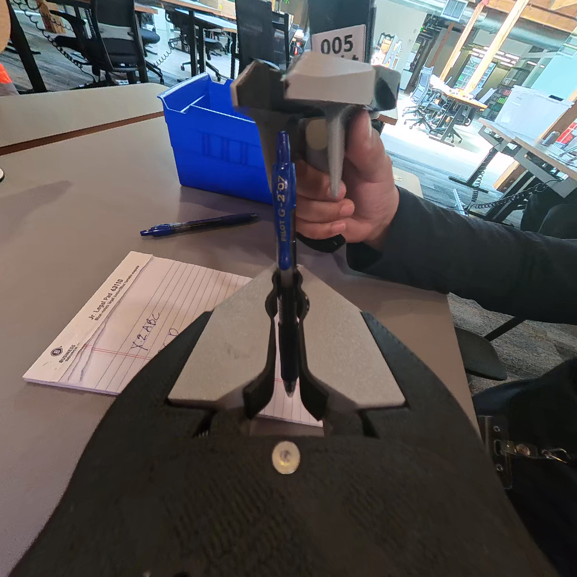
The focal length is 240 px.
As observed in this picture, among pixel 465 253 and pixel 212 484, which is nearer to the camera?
pixel 212 484

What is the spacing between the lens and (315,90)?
8.8 cm

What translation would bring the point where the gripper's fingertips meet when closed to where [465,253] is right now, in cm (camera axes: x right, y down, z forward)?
(20.6, -2.6, 12.9)

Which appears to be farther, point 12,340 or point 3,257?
point 3,257

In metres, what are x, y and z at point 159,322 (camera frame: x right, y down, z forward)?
(-0.105, 0.027, 0.197)

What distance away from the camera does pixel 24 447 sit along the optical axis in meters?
0.132

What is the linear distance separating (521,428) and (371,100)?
34.4cm

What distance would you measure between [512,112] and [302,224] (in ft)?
12.958

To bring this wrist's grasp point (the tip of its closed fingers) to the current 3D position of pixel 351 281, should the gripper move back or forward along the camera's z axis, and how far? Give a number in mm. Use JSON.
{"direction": "forward", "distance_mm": 135}

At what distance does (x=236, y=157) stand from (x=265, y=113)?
219mm

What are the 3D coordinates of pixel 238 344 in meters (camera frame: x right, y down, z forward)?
(-0.017, 0.019, 0.081)

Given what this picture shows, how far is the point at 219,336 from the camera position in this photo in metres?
0.084

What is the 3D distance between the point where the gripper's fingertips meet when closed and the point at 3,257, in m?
0.248

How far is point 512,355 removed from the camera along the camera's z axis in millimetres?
1359

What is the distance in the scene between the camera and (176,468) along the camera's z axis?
0.157 feet

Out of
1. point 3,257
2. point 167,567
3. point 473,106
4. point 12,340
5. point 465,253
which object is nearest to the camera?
point 167,567

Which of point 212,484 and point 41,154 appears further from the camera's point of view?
point 41,154

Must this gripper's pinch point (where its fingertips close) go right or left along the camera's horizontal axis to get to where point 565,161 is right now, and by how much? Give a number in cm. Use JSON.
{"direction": "right", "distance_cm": 186.1}

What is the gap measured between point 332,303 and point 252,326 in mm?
34

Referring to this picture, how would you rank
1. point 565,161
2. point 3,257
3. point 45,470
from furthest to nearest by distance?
point 565,161 > point 3,257 > point 45,470

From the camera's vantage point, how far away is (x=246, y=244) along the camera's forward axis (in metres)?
0.288

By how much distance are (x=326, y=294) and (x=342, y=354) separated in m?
0.034

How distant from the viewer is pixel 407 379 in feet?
0.229

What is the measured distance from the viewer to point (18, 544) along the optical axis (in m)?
0.110

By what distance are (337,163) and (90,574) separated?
15.2cm

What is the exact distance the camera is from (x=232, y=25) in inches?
128.53

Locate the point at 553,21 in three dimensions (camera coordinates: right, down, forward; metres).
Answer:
(4.679, -4.721, 4.276)
